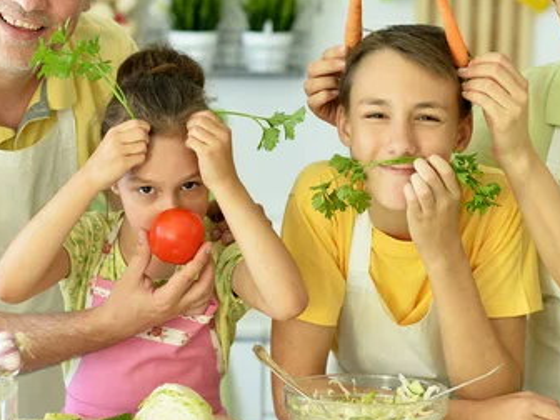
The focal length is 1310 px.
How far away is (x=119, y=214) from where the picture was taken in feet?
8.09

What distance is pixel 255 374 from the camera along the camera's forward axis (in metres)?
4.07

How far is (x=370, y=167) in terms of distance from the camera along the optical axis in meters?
2.14

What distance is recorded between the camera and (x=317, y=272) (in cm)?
224

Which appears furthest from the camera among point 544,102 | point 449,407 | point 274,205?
point 274,205

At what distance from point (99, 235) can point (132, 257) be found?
0.16 metres

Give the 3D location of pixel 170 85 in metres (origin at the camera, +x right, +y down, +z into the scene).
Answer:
(-0.19, -0.22, 2.29)

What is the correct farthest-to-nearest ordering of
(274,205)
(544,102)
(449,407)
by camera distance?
(274,205) > (544,102) > (449,407)

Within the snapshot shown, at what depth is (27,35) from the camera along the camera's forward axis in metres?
2.34

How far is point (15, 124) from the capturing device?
8.29ft

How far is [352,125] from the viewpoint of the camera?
2.25 metres

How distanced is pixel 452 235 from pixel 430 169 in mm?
120

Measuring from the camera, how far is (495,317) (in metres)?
2.22

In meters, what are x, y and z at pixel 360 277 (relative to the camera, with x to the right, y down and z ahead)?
(0.14, 0.12, 2.26)

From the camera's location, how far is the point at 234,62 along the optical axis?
4436 millimetres

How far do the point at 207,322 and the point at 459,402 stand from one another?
526 millimetres

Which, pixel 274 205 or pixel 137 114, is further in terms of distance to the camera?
pixel 274 205

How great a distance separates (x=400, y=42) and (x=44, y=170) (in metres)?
0.78

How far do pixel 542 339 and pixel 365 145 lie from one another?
0.54 metres

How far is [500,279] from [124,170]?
0.66 m

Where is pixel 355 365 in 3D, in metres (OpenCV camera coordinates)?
(0.13, 0.27, 2.30)

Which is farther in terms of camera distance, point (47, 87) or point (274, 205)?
point (274, 205)

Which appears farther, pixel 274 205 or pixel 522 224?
pixel 274 205
